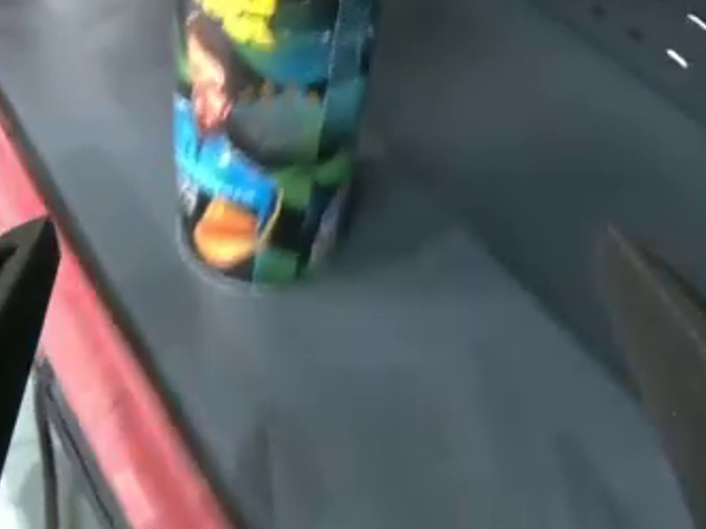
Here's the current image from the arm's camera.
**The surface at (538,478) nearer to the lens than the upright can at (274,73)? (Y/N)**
N

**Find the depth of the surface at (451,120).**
~38.6 centimeters

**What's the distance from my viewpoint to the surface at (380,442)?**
~27.2 centimeters

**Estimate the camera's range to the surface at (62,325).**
~28.7 centimeters

